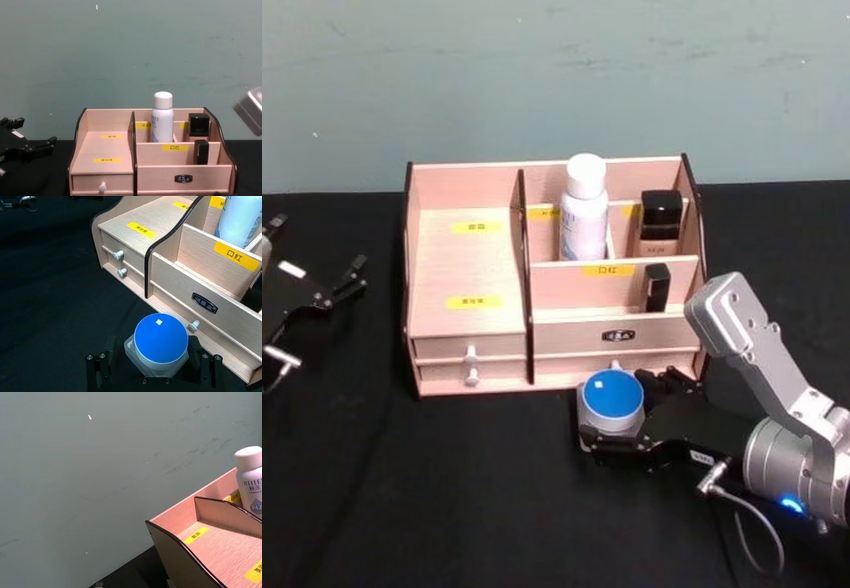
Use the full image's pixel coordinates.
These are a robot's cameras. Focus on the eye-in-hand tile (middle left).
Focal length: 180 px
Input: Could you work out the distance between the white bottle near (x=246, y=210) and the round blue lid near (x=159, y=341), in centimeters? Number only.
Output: 15.7
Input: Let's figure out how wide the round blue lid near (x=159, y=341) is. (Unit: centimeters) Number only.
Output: 5.2
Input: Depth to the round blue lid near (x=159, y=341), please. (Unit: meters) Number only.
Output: 0.173
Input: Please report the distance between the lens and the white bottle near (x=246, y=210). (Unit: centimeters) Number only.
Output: 17.7
